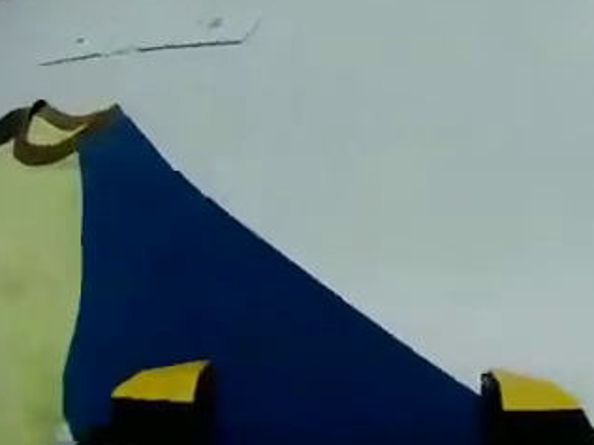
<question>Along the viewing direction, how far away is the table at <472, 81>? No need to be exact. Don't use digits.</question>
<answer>Twenty-six centimetres</answer>
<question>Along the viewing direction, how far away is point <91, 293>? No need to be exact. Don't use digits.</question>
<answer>Nineteen centimetres</answer>
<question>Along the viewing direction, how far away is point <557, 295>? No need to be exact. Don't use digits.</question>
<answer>Sixteen centimetres</answer>
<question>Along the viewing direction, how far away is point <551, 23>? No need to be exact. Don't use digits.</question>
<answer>Thirty centimetres</answer>
